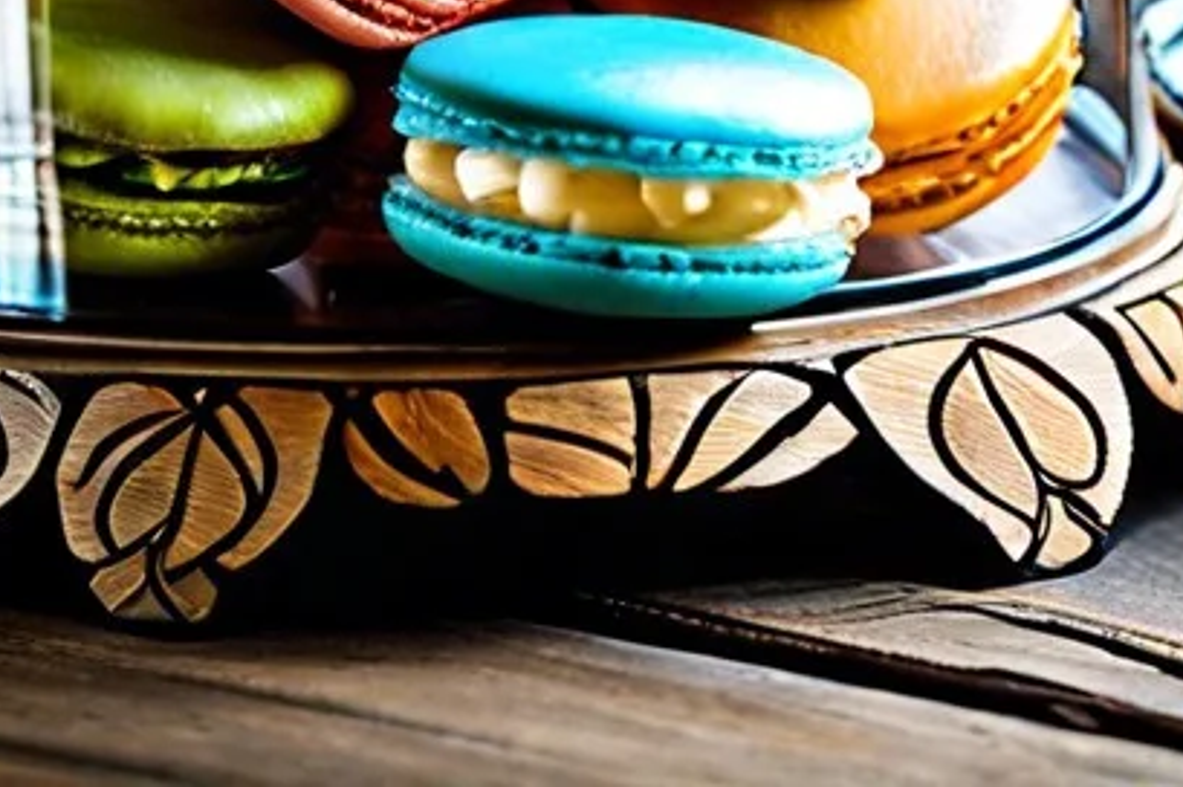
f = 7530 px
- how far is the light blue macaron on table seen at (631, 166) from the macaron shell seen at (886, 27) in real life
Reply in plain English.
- The macaron shell seen at (886, 27) and the light blue macaron on table seen at (631, 166) sit about 0.041m from each other.
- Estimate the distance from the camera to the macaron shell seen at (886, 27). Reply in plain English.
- The distance from the camera to the macaron shell seen at (886, 27) comes out to 0.751m.
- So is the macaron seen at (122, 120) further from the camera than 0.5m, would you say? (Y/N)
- Y
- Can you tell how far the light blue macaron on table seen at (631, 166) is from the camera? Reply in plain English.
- The distance from the camera to the light blue macaron on table seen at (631, 166) comes out to 0.720m.
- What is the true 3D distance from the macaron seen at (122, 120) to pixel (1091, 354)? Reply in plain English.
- The direct distance between the macaron seen at (122, 120) and pixel (1091, 354) works out to 0.100m.
